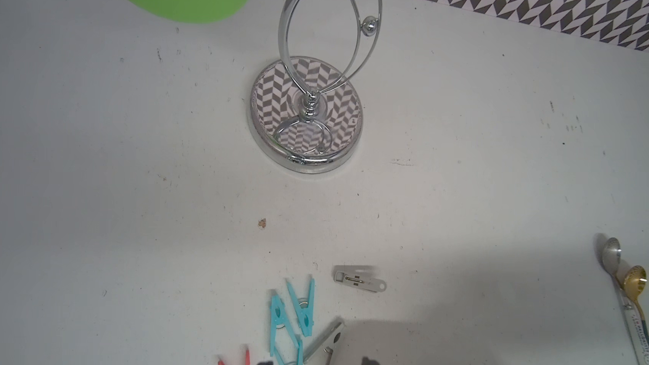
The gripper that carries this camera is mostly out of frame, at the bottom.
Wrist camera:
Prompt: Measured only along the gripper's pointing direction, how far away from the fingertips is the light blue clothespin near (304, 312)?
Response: about 14.3 cm

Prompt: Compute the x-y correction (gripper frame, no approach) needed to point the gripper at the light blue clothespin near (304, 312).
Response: right: 0.7 cm; down: 12.5 cm

